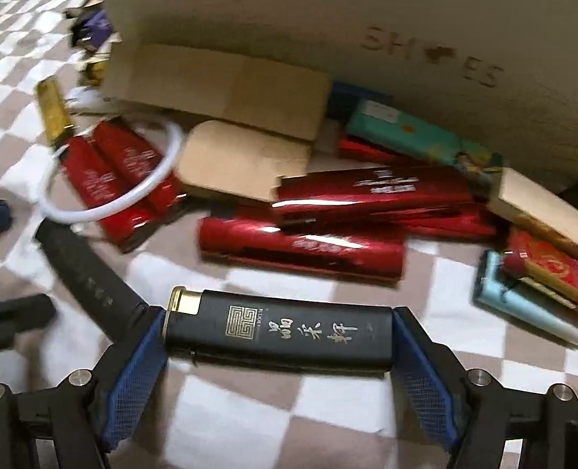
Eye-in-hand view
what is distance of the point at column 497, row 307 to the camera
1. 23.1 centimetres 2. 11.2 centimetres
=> 2
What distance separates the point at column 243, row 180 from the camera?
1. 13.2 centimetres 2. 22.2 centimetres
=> 1
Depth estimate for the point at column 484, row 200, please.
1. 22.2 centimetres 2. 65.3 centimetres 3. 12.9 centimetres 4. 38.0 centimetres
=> 3
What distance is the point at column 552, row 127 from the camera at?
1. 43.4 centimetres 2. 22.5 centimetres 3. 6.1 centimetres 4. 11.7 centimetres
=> 4
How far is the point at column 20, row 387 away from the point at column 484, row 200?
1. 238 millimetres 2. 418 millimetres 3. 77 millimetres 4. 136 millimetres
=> 1
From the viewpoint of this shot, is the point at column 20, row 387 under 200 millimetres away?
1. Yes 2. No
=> 1
